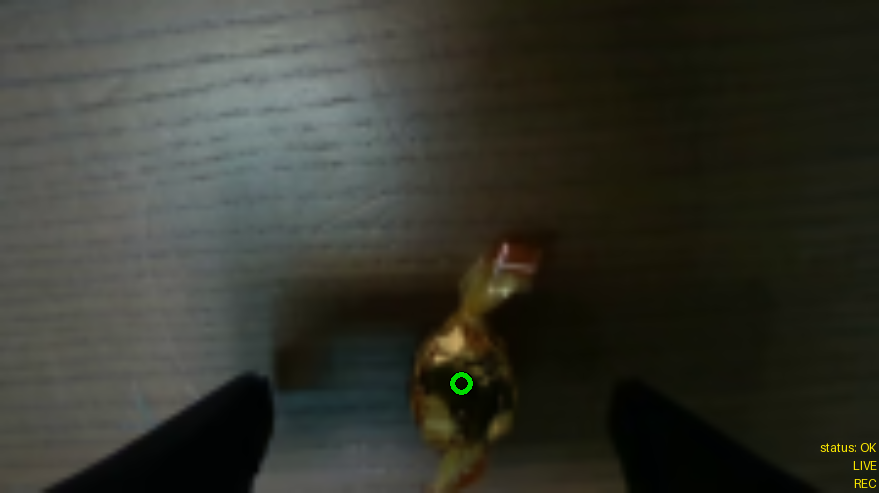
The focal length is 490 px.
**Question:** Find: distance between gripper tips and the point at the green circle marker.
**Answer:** I estimate 0.4 inches.

